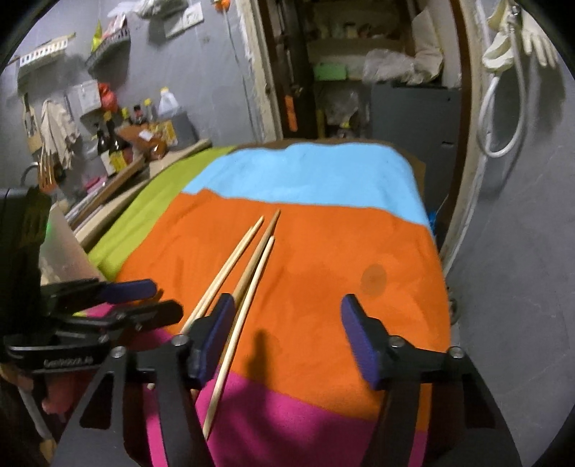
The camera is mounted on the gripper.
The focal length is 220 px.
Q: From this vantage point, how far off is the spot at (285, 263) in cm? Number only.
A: 19.6
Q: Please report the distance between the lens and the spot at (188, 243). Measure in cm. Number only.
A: 24.1
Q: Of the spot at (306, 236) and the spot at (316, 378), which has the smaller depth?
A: spot at (316, 378)
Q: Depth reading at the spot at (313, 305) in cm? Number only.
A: 16.0
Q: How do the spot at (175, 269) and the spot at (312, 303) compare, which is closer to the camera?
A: spot at (312, 303)
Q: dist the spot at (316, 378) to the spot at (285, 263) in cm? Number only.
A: 10.5
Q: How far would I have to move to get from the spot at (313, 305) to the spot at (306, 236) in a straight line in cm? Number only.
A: 7.9
